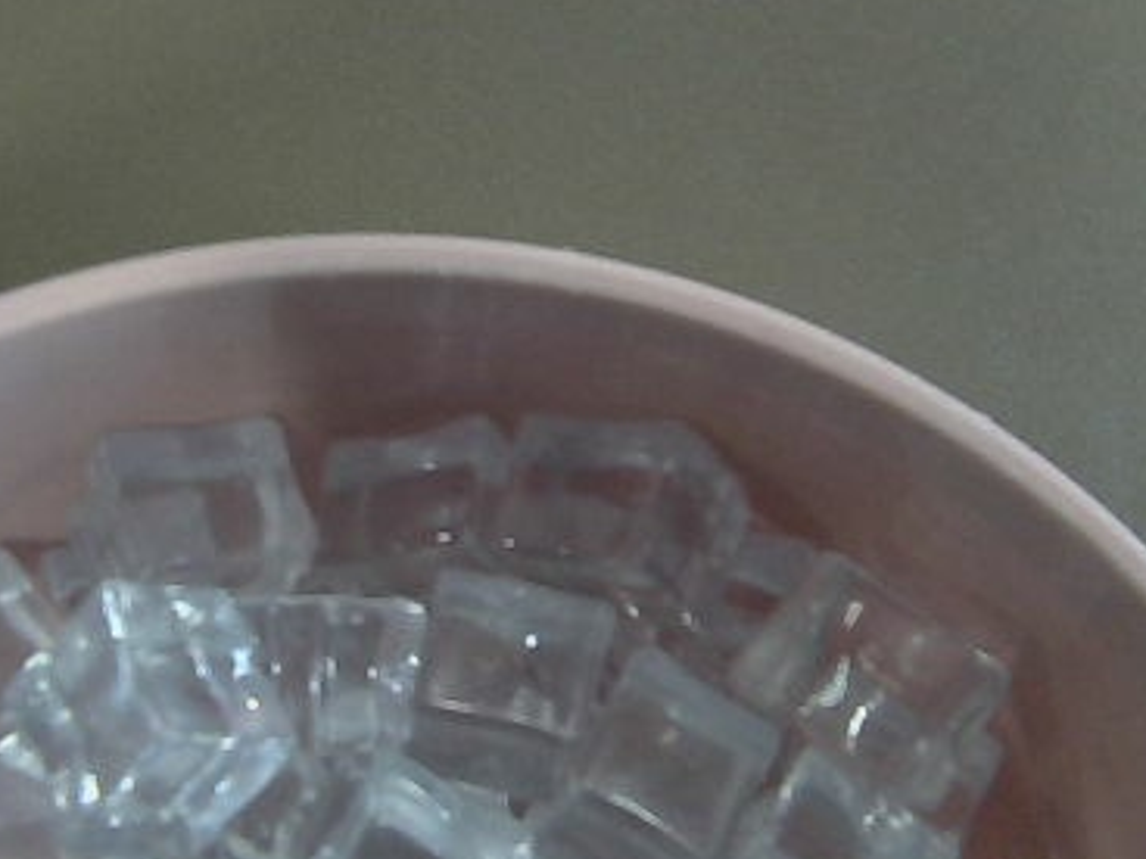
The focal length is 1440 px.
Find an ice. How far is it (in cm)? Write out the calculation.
Location: (518, 648)
Edge pixels: (479, 785), (530, 582)
Size in the image = √((530 − 479)² + (785 − 582)²) = 209 px
Real size ≈ 2.5 cm
Depth = focal length × real size / size in the image = 1440 × 2.5 / 209 = 17.2 cm
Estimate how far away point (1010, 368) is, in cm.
23.1
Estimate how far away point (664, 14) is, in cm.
22.8
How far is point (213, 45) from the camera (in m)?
0.226
